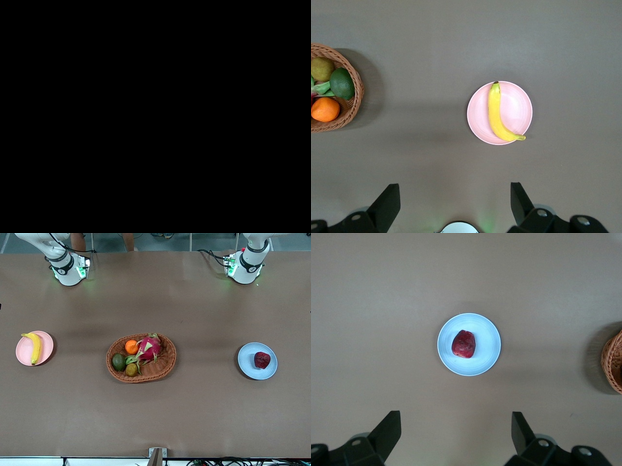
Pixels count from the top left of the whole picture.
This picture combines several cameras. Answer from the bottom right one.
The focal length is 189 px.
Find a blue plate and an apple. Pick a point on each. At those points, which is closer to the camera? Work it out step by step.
Blue plate: pixel (488, 347), depth ≈ 60.6 cm
Apple: pixel (464, 343), depth ≈ 52.3 cm
Depths: 52.3 < 60.6
Closer: apple
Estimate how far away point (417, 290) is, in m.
0.591
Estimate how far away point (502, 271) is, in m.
0.585
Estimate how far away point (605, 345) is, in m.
0.581
